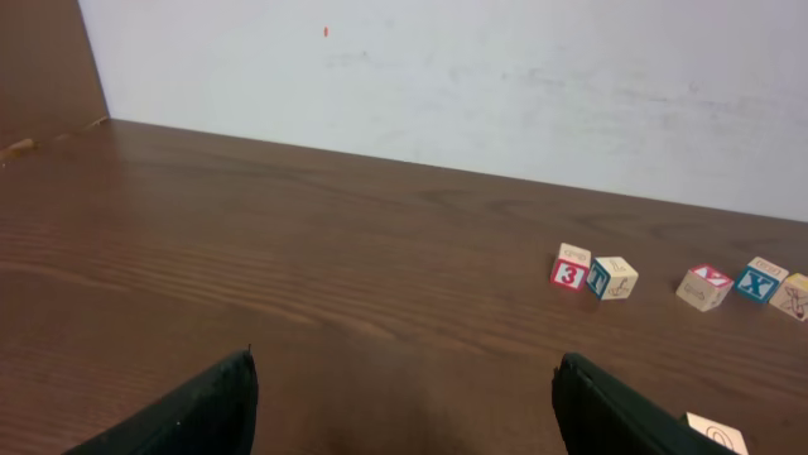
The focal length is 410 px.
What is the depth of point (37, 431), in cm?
23.2
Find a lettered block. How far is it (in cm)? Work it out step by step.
Location: (571, 269)
Edge pixels: (565, 286), (578, 248)
Apparent size = √((578 - 565)² + (286 - 248)²) = 40 px
Physical size ≈ 3.8 cm
Depth = focal length × physical size / apparent size = 410 × 3.8 / 40 = 39.0 cm
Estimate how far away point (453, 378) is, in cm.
29.3
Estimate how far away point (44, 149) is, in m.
0.53
